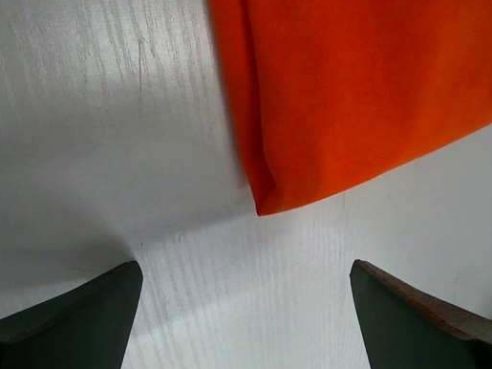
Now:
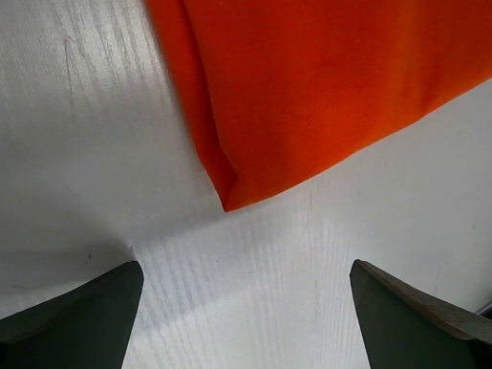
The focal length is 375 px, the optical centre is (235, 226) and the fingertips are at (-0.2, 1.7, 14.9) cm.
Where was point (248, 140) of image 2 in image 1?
[290, 147]
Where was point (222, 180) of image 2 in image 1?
[259, 186]
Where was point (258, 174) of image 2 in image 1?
[294, 183]
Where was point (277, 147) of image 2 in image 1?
[315, 158]
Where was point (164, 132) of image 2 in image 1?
[217, 131]
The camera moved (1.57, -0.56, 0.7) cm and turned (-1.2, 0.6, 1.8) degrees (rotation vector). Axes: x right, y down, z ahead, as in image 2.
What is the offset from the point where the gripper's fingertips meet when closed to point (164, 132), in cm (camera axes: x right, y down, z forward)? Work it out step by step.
Match in image 1: (217, 131)
Lens distortion: small
Corrected for the turn = (217, 131) rotated by (1.2, -0.6, -1.8) degrees = (210, 123)
Shift in x = 210 - 164 = 46 px
Pixels from centre = 210 - 235 = -25 px
Depth = (focal length * move right - pixels from centre * move ahead) / shift = (375 * 1.57 - (-25) * 0.7) / 46 = (588.75 - (-17.5)) / 46 = 606.25 / 46 = 13.2 cm
Right of the camera = (x - centre x) * depth / focal length = (164 - 235) * 13.2 / 375 = -2.5 cm
Down from the camera = (y - centre y) * depth / focal length = (132 - 226) * 13.2 / 375 = -3.3 cm
Offset = (right, down, depth) - fingertips = (-2.5, -3.3, 13.2) - (-0.2, 1.7, 14.9) = (-2.3, -5.0, -1.7) cm
Between the fingers? no
